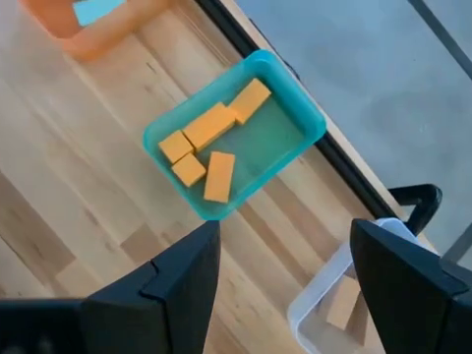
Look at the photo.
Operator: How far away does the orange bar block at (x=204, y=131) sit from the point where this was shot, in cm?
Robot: 38.8 centimetres.
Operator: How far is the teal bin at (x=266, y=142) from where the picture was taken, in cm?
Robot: 43.3 centimetres.
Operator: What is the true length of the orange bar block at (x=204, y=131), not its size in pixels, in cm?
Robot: 6.4 centimetres.
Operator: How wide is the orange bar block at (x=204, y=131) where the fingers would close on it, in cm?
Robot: 3.3 centimetres.
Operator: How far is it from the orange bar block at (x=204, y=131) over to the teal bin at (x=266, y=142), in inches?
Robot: 3.5 inches.
